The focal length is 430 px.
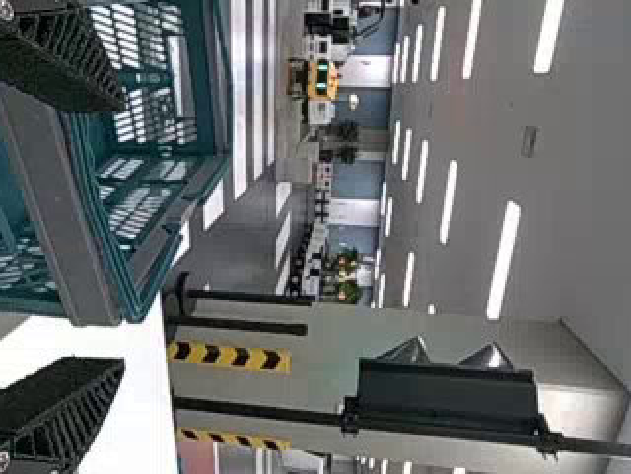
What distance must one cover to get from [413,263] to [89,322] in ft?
28.34

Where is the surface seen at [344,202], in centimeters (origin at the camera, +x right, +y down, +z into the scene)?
(74.3, -93.1, 1161.1)

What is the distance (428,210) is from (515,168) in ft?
11.59

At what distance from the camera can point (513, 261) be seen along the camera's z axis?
4.10m

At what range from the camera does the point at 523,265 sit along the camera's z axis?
3.88 metres

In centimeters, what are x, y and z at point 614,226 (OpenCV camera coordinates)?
(179.2, -6.6, 269.4)

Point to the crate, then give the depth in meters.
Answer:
(54, 186), 0.218 meters

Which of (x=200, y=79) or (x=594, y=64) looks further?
(x=594, y=64)

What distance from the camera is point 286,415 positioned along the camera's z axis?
1.77 metres

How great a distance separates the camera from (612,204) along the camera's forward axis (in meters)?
2.74

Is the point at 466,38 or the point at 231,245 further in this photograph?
the point at 466,38

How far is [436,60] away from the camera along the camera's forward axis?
7.85 metres

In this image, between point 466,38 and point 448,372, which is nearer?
point 448,372

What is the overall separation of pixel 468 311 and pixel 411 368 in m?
3.72

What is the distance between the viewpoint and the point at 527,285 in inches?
148.52

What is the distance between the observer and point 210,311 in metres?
3.15

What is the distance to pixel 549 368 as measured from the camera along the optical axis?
2648mm

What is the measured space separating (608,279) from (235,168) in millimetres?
3024
